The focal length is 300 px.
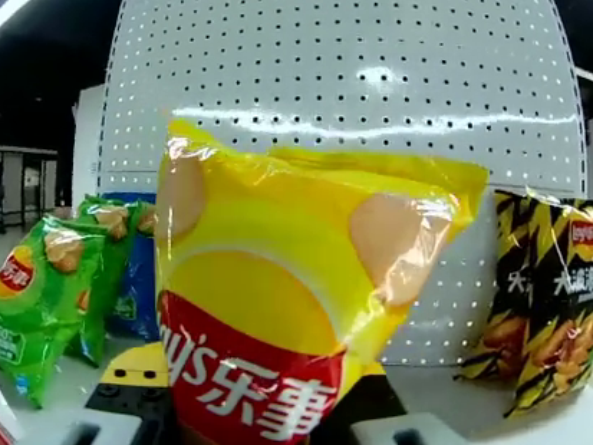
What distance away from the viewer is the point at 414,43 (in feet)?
0.939

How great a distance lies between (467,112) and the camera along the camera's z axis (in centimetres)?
28.3

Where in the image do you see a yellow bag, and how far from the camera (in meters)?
(303, 348), 0.063 meters

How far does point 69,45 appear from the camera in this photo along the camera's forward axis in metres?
1.897

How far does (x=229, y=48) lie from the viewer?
333 mm

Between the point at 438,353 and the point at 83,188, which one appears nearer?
the point at 438,353

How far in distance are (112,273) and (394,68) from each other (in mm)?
378

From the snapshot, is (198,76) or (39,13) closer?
(198,76)

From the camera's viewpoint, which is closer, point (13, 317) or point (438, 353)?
point (13, 317)

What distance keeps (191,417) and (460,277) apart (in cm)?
32.1

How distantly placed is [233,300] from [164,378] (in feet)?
0.115

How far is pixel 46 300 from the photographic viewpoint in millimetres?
193

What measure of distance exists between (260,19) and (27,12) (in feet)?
8.652

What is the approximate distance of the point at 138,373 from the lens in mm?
72

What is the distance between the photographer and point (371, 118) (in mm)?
309

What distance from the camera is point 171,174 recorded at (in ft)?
0.306

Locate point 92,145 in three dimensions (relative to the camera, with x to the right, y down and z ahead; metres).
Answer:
(-2.070, -0.770, 2.514)

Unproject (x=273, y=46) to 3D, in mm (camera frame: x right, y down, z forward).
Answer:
(-22, -212, 321)
